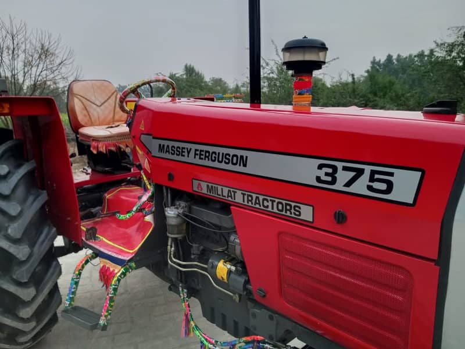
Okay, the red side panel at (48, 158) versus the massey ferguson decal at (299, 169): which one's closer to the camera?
massey ferguson decal

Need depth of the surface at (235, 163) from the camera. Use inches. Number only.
88.0

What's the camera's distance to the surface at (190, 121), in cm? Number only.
241.6

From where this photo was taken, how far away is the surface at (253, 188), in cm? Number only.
218.0

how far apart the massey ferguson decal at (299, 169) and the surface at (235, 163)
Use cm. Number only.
31.3

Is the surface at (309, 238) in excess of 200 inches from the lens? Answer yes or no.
no

